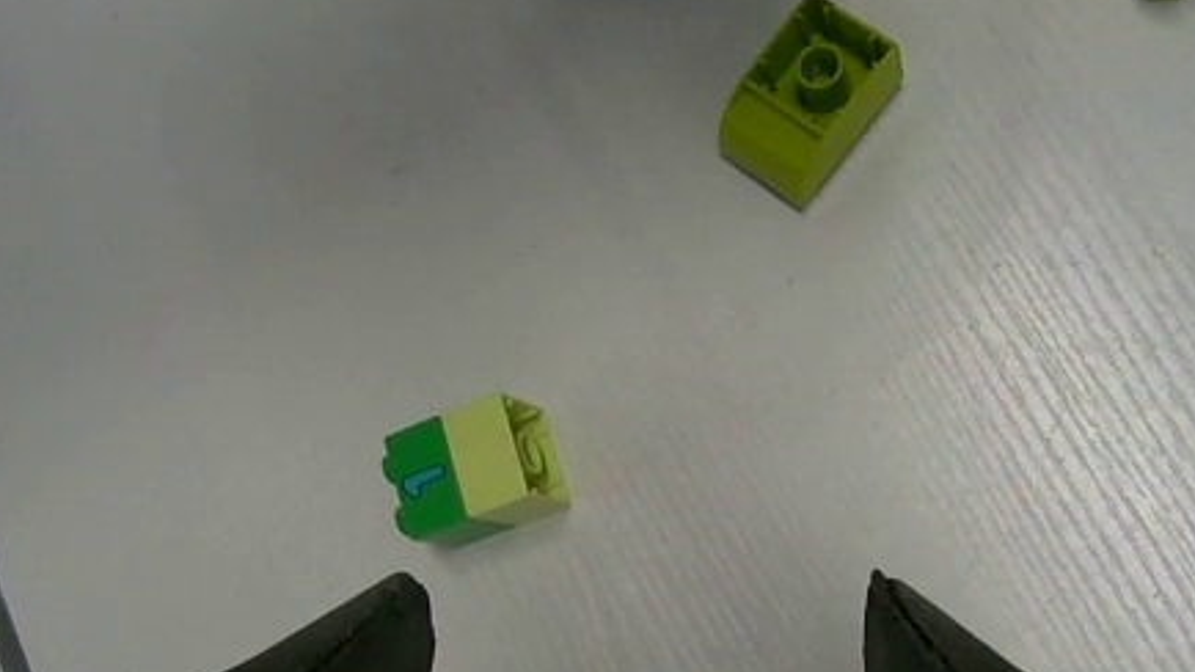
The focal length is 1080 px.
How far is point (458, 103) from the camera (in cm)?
35.2
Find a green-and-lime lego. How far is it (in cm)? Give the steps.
Pixel: (474, 472)
Opposite edges: (401, 494), (555, 443)
Span in pixels = sqrt((555 - 401)^2 + (494 - 443)^2) = 162 px
Physical span ≈ 4.8 cm
Distance from the camera = focal length * physical span / span in pixels = 1080 * 4.8 / 162 = 32.0 cm
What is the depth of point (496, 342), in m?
0.339
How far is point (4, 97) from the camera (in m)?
0.409
